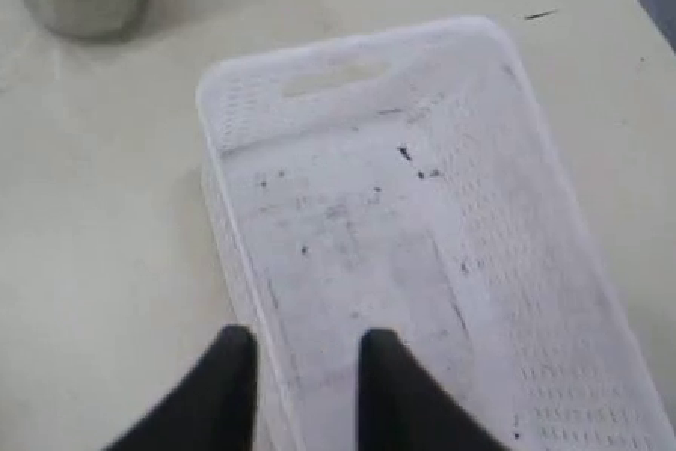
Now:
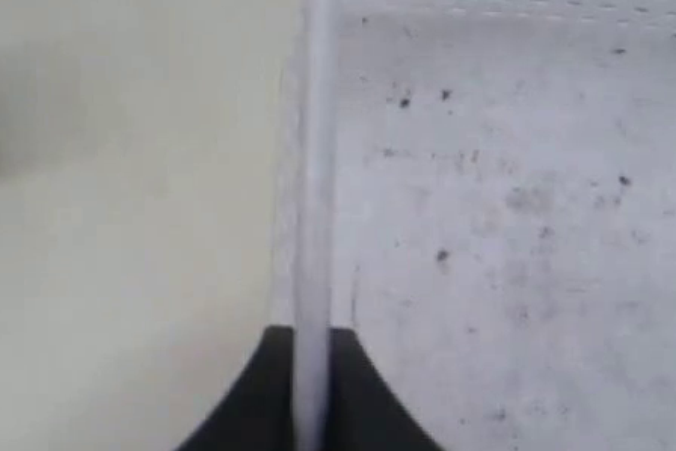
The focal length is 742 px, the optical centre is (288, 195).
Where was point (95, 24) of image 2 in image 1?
out of view
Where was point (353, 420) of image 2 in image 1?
on the gripper
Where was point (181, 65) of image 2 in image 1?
out of view
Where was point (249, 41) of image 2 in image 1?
out of view
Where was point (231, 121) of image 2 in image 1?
out of view
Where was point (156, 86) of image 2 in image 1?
out of view
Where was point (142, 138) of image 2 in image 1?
out of view
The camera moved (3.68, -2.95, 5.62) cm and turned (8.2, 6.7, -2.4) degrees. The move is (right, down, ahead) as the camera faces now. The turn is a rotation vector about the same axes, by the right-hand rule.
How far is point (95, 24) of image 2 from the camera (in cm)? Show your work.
Same point in image 1: out of view, so can't triangulate
Depth by eye ≈ 38.5 cm
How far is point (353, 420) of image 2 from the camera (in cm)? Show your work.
Same point in image 1: it moves with the camera, so can't triangulate
Depth by eye ≈ 8.6 cm
